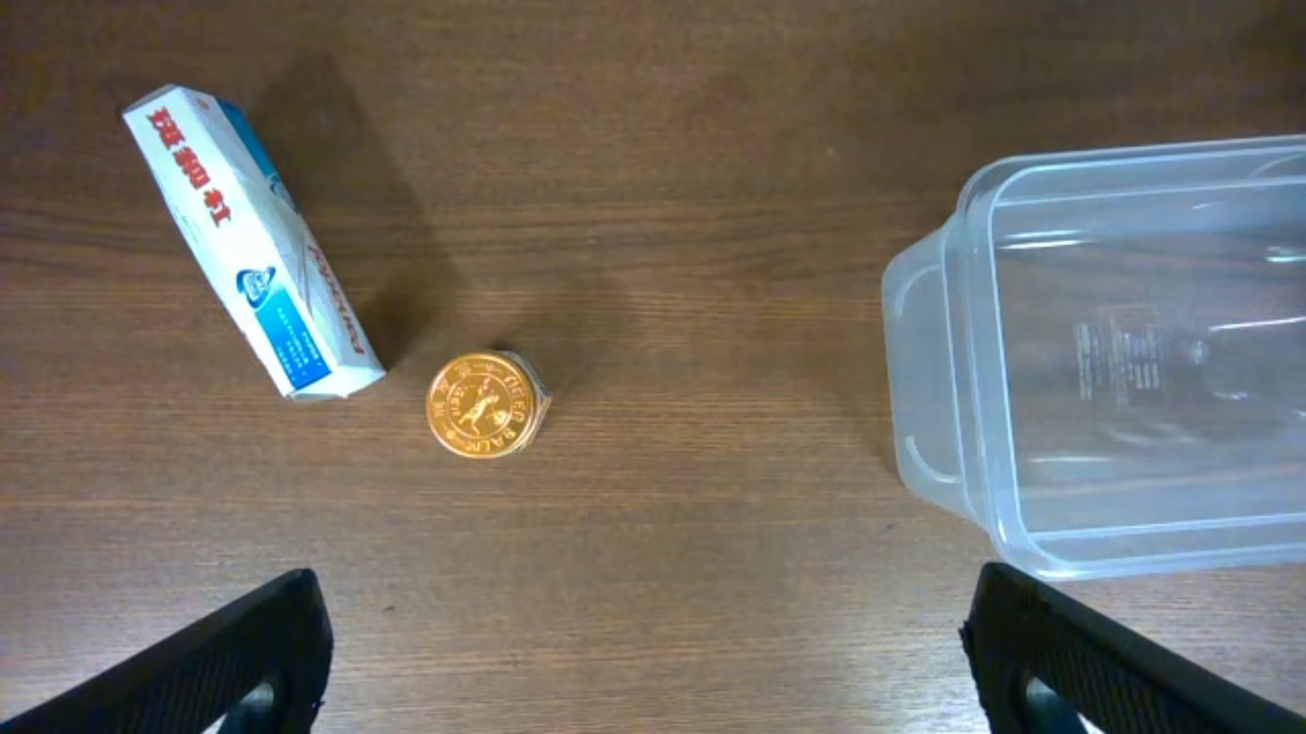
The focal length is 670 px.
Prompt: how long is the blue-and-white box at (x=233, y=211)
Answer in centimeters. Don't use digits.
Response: Thirteen centimetres

